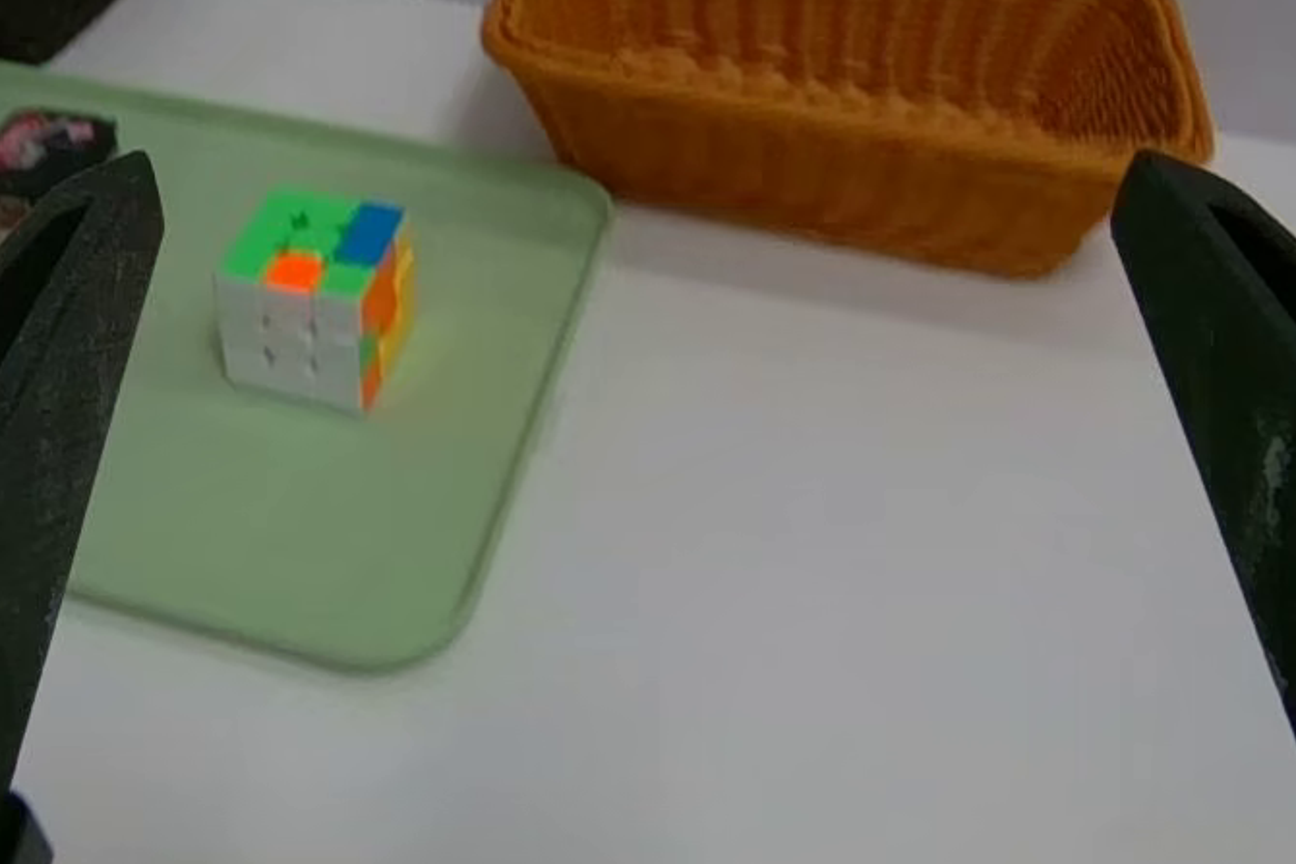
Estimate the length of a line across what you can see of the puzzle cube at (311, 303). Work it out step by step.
Real size ≈ 7.5 cm
Endpoints: (298, 397), (328, 196)
Apparent size = √((328 - 298)² + (397 - 196)²) = 203 px
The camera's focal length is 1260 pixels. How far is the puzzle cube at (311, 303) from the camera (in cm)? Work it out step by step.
Distance = focal length · real size / apparent size = 1260 · 7.5 / 203 = 46.6 cm
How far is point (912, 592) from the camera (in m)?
0.412
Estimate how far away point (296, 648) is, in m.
0.384
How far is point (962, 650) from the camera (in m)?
0.396
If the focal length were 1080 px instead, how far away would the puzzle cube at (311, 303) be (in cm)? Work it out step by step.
Distance = focal length · real size / apparent size = 1080 · 7.5 / 203 = 39.9 cm
